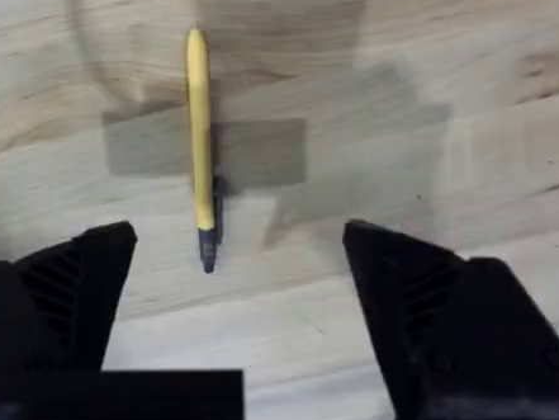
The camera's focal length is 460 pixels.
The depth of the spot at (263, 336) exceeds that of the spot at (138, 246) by 4.7 cm.
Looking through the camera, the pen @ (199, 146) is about 24.9 cm away.
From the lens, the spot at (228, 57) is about 23.6 cm away.
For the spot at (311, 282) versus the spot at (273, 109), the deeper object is the spot at (311, 282).
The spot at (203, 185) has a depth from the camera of 26.0 cm.
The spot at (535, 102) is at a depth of 26.6 cm.
